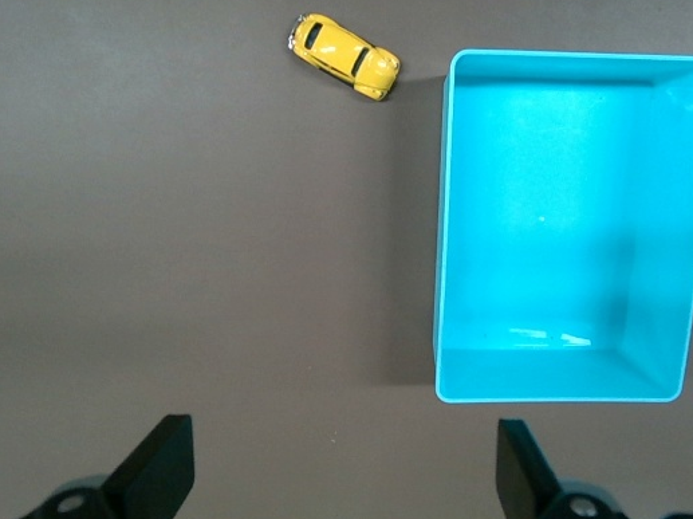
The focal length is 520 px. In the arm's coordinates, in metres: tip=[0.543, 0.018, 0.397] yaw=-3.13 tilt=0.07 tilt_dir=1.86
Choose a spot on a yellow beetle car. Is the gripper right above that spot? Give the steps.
Yellow beetle car: pixel (331, 48)
Going straight down, the gripper lands at: (363, 227)
Error right in the image ≈ -0.027 m
Error up in the image ≈ 0.177 m
Image right, in the arm's axes = (cos(yaw), sin(yaw)) = (cos(-3.13), sin(-3.13)) = (-1.000, -0.012)
Image up, in the arm's axes = (-sin(yaw), cos(yaw)) = (0.012, -1.000)
Move = error right * image right + error up * image up = -0.027 * (-1.000, -0.012) + 0.177 * (0.012, -1.000) = (0.029, -0.177) m
Target = tip + move = (0.543, 0.018) + (0.029, -0.177) = (0.572, -0.159) m
Length of the move = sqrt(0.029^2 + (-0.177)^2) = 0.179 m
Lined up (within 0.02 m)? 0.179 >= 0.02, so no
